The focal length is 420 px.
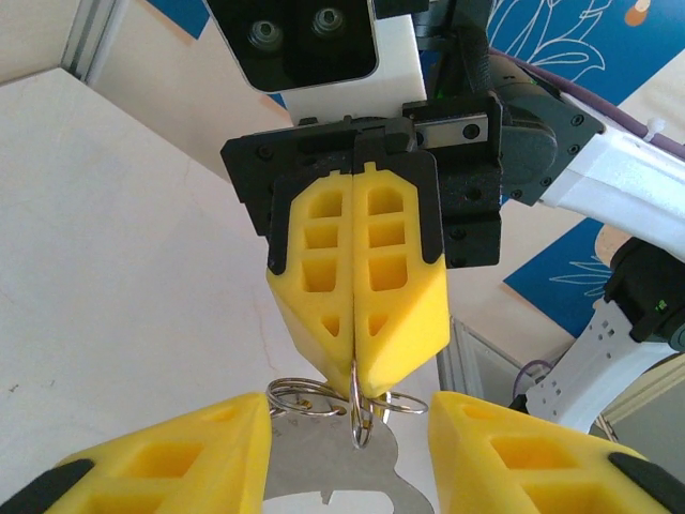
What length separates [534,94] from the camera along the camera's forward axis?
8.32 inches

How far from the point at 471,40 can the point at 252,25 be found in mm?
129

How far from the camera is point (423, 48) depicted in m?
0.197

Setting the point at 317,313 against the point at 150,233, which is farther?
the point at 150,233

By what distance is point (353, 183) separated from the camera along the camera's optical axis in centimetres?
12.8

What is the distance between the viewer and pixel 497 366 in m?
0.850

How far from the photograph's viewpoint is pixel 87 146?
511mm

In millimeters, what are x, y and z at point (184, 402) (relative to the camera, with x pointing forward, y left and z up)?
(385, 146, -134)

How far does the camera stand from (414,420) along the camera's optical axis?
0.575 meters

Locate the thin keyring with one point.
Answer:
[361,421]

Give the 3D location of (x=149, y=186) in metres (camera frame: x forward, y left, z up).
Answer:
(0.535, 0.248, 0.089)

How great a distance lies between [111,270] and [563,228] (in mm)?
690

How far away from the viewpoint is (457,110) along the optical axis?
0.147 meters

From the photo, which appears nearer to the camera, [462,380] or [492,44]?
[492,44]

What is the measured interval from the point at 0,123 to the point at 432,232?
0.536 m

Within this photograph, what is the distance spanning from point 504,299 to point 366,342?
787mm

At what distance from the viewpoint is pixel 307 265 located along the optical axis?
0.390 ft

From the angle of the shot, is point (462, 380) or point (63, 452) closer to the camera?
point (63, 452)
